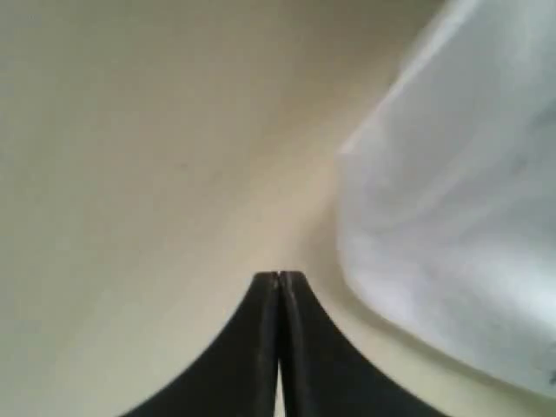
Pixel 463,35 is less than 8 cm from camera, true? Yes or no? No.
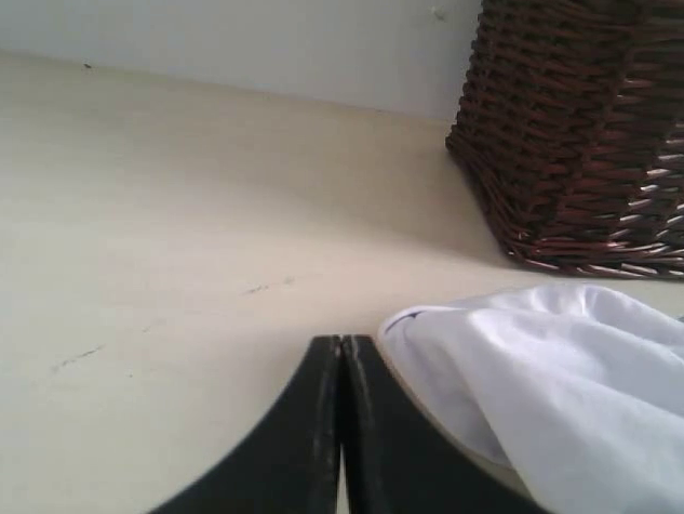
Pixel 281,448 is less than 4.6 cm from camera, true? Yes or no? No.
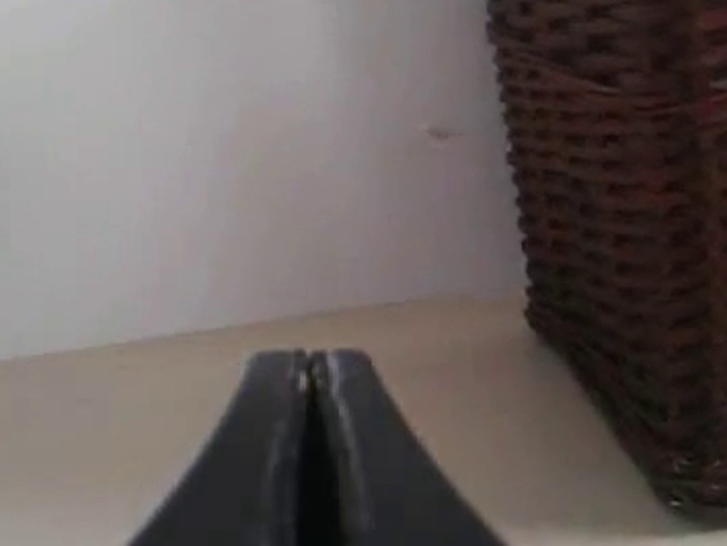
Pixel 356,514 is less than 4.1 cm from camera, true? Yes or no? No.
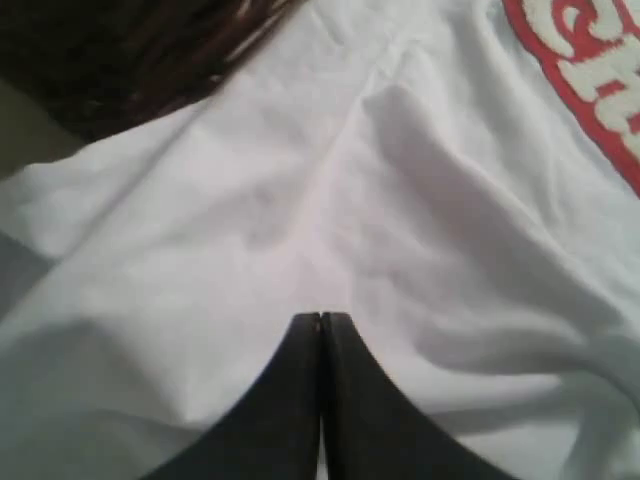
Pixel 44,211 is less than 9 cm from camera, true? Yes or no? No.
